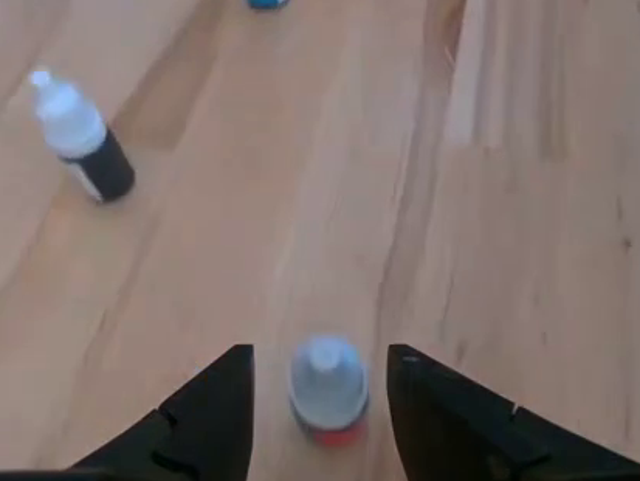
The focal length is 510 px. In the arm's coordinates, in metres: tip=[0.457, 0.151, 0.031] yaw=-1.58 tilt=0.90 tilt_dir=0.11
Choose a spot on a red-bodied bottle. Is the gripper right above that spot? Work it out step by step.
Red-bodied bottle: pixel (327, 384)
Where the gripper would land: (326, 364)
Offset right in the image ≈ 0.000 m
Offset up in the image ≈ -0.005 m
Image right, in the arm's axes = (cos(yaw), sin(yaw)) = (cos(-1.58), sin(-1.58)) = (-0.009, -1.000)
Image up, in the arm's axes = (-sin(yaw), cos(yaw)) = (1.000, -0.009)
Move = offset right × image right + offset up × image up = 0.000 × (-0.009, -1.000) + (-0.005) × (1.000, -0.009) = (-0.005, 0.000) m
Target = tip + move = (0.457, 0.151) + (-0.005, 0.000) = (0.452, 0.151) m
Distance to move = √((-0.005)² + 0.000²) = 0.005 m
Lined up (within 0.02 m)? 0.005 < 0.02, so yes
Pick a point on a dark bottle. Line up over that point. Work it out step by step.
Dark bottle: pixel (84, 140)
Where the gripper would land: (326, 364)
Offset right in the image ≈ -0.071 m
Offset up in the image ≈ 0.074 m
Image right, in the arm's axes = (cos(yaw), sin(yaw)) = (cos(-1.58), sin(-1.58)) = (-0.009, -1.000)
Image up, in the arm's axes = (-sin(yaw), cos(yaw)) = (1.000, -0.009)
Move = offset right × image right + offset up × image up = -0.071 × (-0.009, -1.000) + 0.074 × (1.000, -0.009) = (0.075, 0.070) m
Target = tip + move = (0.457, 0.151) + (0.075, 0.070) = (0.532, 0.221) m
Distance to move = √(0.075² + 0.070²) = 0.103 m
Lined up already (within 0.02 m)? 0.103 ≥ 0.02, so no
